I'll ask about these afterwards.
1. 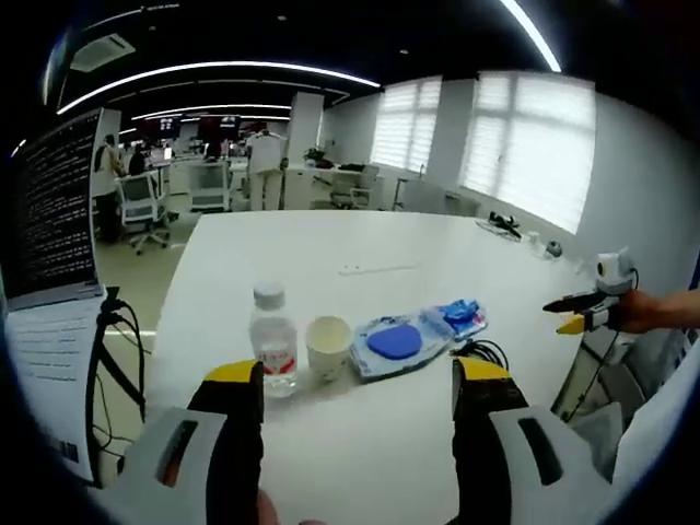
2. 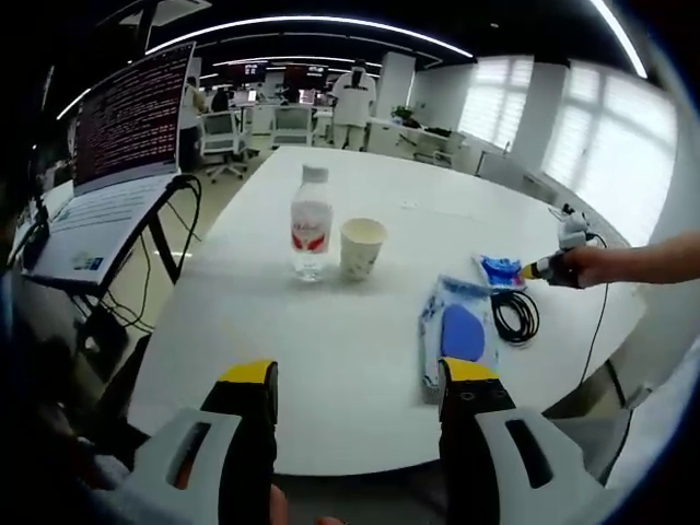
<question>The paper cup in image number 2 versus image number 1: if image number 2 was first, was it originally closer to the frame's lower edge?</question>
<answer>no</answer>
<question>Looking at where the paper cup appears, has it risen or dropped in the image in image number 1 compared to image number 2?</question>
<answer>dropped</answer>
